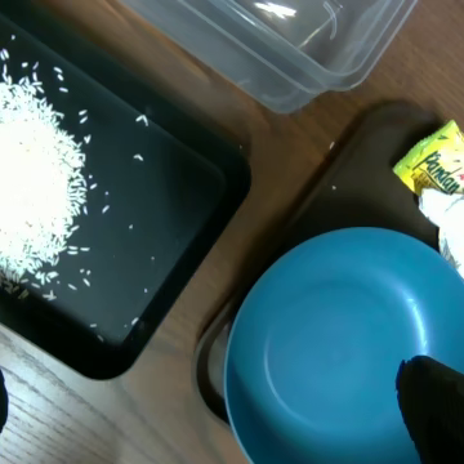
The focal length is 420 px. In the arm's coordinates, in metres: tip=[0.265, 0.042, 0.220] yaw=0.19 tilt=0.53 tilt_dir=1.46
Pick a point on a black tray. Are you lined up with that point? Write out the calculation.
Black tray: at (174, 193)
Where the gripper would land: (146, 290)
Error right in the picture ≈ 0.021 m
Error up in the picture ≈ 0.075 m
Picture right, in the arm's axes = (cos(yaw), sin(yaw)) = (cos(0.19), sin(0.19)) = (0.982, 0.189)
Picture up, in the arm's axes = (-sin(yaw), cos(yaw)) = (-0.189, 0.982)
Move = error right · picture right + error up · picture up = 0.021 · (0.982, 0.189) + 0.075 · (-0.189, 0.982) = (0.006, 0.078) m
Goal = tip + move = (0.265, 0.042) + (0.006, 0.078) = (0.271, 0.120) m
Length of the move = √(0.006² + 0.078²) = 0.078 m
Lined up (within 0.02 m)? 0.078 ≥ 0.02, so no
